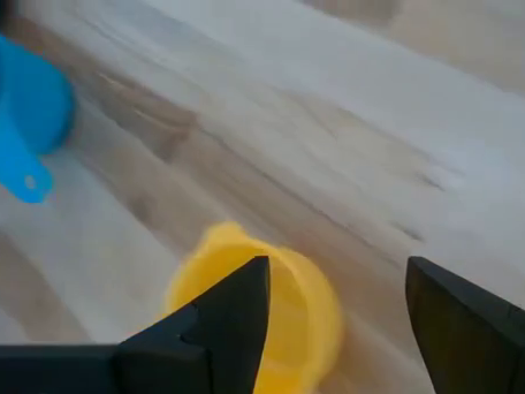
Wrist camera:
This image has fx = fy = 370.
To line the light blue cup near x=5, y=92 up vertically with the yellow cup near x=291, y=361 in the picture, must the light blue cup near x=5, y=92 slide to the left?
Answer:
no
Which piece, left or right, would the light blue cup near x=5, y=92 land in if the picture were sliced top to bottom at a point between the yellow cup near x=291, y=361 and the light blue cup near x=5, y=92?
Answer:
left
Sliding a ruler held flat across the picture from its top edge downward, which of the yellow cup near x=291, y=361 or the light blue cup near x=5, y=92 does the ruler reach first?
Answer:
the light blue cup
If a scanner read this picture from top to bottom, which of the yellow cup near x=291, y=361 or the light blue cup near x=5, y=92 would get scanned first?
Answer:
the light blue cup
